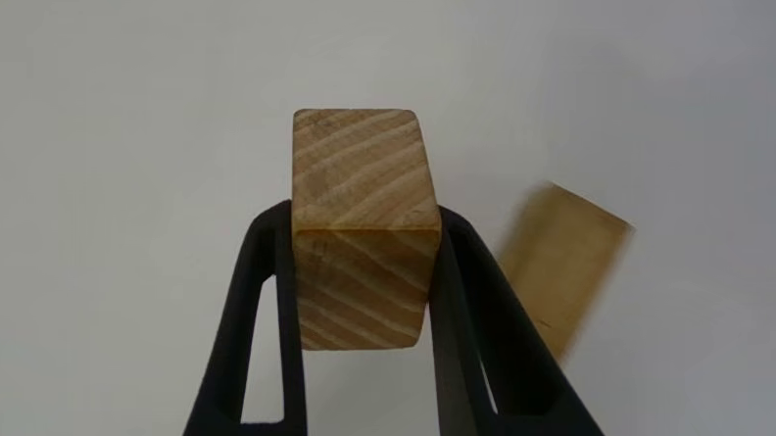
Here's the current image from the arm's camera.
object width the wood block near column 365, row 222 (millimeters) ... 24
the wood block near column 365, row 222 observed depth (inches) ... 4.1
